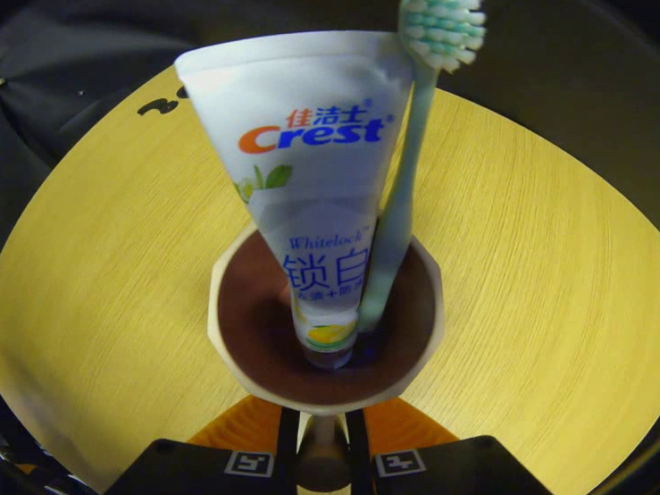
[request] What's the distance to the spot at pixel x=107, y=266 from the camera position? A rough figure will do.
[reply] 22 cm
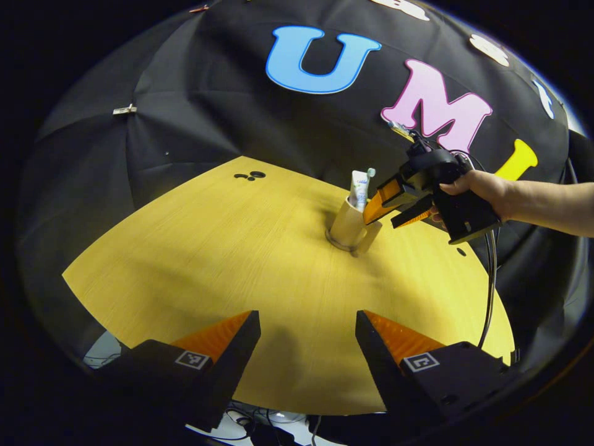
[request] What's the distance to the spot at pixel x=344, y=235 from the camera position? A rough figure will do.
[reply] 41 cm
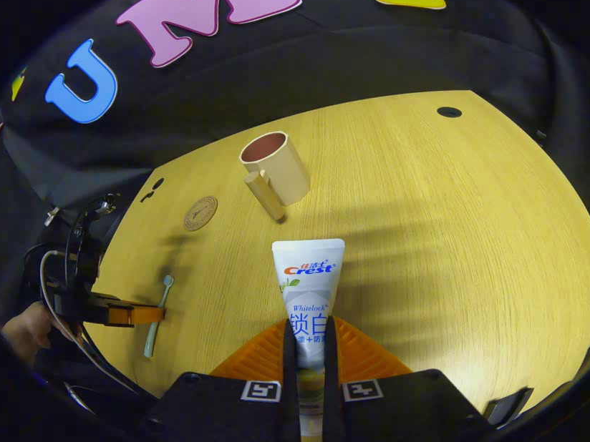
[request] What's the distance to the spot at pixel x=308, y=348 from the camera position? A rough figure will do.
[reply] 11 cm
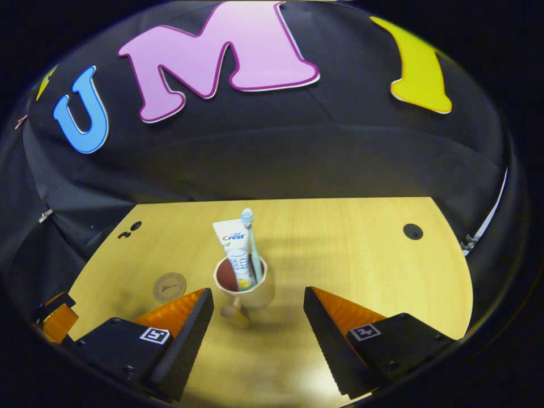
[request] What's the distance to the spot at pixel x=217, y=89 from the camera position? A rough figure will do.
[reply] 25 cm
